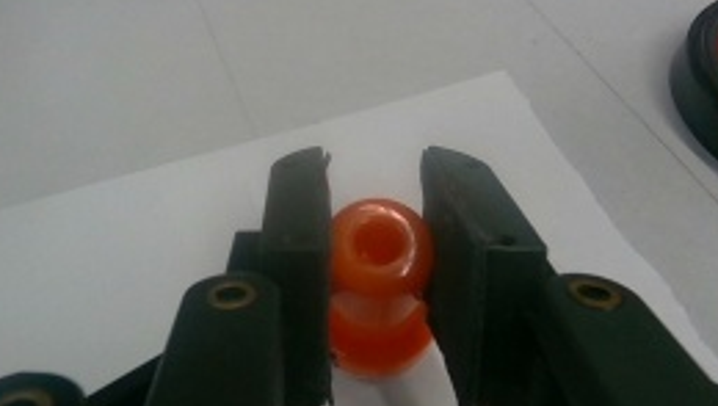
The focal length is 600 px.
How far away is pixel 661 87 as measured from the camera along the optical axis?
0.162 metres

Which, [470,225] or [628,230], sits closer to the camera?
[470,225]

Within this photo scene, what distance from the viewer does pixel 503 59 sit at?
0.546ft

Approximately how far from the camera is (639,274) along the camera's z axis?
13.1 cm

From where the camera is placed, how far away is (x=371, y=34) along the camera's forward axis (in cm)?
17.1

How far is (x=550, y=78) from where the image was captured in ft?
0.534

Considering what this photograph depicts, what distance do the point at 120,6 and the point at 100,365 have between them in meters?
0.111

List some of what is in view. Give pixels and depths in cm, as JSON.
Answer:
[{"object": "small stamp", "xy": [379, 283], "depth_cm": 8.3}]

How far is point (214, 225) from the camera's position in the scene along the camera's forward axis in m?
0.135

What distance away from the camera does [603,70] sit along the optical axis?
165 mm

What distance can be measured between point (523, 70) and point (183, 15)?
3.92 inches

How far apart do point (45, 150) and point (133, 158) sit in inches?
0.91

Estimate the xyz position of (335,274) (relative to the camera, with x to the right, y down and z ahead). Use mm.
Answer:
(-3, 10, 84)

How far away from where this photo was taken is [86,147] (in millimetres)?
146

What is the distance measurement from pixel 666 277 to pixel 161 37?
0.143 meters

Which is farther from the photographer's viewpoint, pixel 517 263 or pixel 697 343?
pixel 697 343

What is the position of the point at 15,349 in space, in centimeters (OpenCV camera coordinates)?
(-6.9, 2.9, 11.8)

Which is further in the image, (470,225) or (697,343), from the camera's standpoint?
(697,343)
